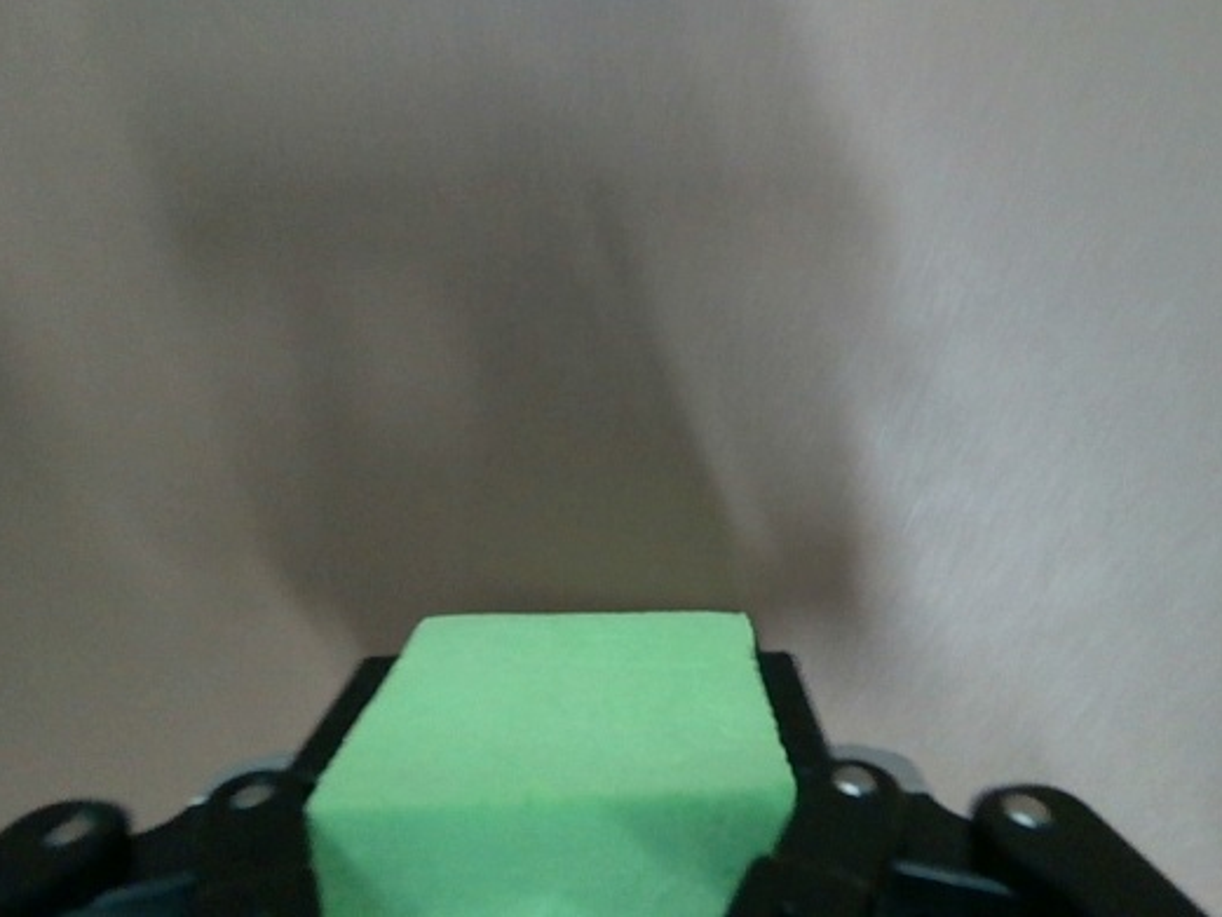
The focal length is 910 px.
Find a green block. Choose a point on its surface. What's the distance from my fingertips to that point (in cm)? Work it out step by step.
Where the fingertips would meet: at (579, 688), depth ≈ 16.4 cm
Green block: at (542, 765), depth ≈ 11.2 cm
Ahead = object depth − fingertip depth = 11.2 − 16.4 = -5.2 cm
Right of the fingertips ≈ -0.1 cm
Down from the fingertips ≈ -0.9 cm
Total distance = √(ahead² + right² + down²) = √((-5.2)² + (-0.1)² + (-0.9)²) = 5.3 cm
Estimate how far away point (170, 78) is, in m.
0.167
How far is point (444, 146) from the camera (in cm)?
16.3
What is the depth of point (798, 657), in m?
0.165
